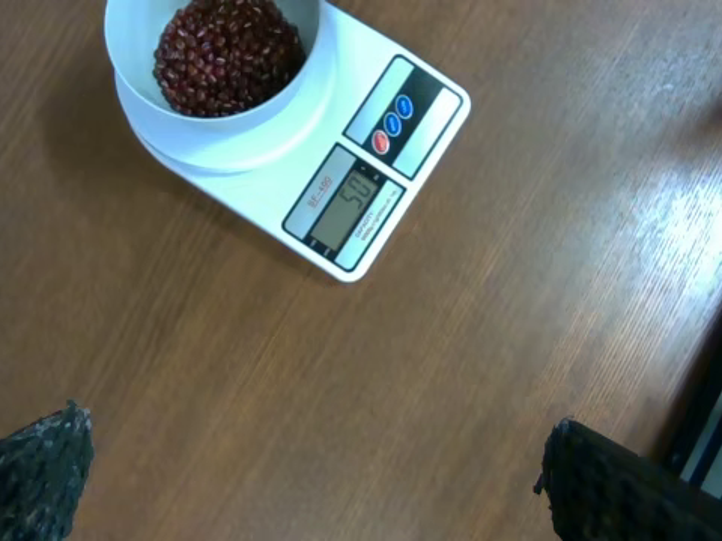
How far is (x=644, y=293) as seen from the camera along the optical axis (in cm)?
33.9

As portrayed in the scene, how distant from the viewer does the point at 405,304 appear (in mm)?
332

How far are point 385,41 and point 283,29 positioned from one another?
0.070 meters

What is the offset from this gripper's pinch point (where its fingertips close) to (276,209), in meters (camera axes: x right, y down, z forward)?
(-0.047, -0.073, 0.218)

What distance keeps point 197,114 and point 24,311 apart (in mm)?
186

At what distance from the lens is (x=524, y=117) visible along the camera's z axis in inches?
13.77

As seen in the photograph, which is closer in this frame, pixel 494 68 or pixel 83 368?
pixel 83 368

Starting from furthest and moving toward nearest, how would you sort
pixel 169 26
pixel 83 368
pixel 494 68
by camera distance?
pixel 494 68 → pixel 83 368 → pixel 169 26

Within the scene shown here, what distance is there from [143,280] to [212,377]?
3.27 inches

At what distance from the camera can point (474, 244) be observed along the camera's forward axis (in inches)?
13.32

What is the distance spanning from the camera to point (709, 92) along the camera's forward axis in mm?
357

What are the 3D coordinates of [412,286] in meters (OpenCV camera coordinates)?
(0.034, 0.011, 0.333)

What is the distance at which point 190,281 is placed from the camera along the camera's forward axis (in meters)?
0.329

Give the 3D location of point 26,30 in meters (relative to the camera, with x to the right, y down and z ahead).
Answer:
(-0.251, -0.180, 0.346)

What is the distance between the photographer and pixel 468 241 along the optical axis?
338mm

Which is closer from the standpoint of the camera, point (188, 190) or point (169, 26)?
point (169, 26)

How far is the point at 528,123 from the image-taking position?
0.349m

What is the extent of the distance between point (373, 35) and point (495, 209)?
0.144 metres

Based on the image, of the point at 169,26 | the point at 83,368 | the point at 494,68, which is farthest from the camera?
the point at 494,68

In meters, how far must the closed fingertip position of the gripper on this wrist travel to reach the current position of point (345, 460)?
0.242

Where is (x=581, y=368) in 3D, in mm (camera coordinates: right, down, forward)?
(145, 65, 332)

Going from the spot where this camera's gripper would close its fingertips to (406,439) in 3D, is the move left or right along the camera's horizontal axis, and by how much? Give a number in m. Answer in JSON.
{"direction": "right", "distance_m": 0.037}

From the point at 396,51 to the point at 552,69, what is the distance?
11.5 cm

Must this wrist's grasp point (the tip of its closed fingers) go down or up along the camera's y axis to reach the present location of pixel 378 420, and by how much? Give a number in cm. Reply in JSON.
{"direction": "down", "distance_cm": 6.5}

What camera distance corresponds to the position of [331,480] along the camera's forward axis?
31.7 centimetres

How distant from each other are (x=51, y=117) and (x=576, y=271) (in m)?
0.387

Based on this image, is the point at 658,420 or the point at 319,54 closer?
the point at 319,54
